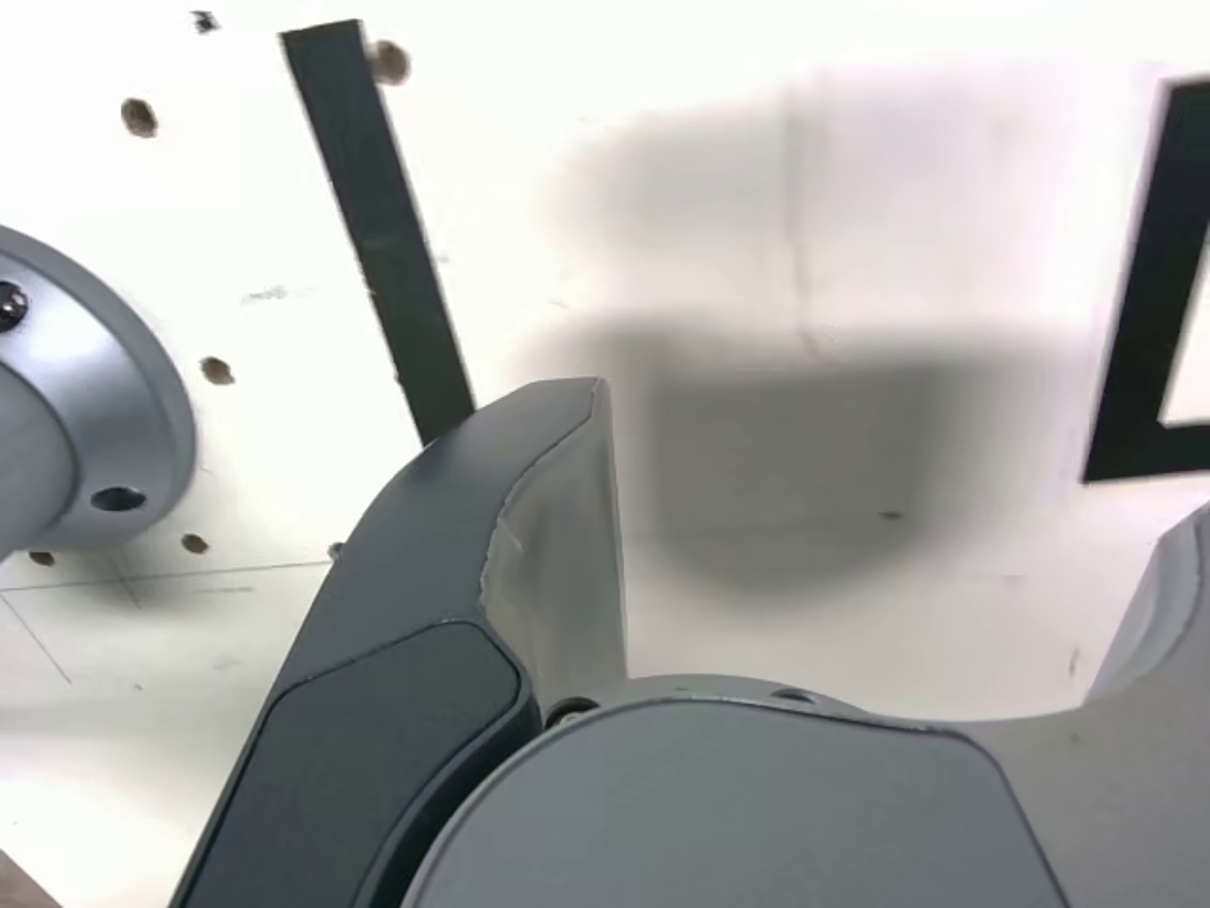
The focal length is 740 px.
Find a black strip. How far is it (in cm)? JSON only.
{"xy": [326, 55], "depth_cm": 16.6}
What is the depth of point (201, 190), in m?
0.183
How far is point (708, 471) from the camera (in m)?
0.220
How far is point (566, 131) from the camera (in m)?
0.171
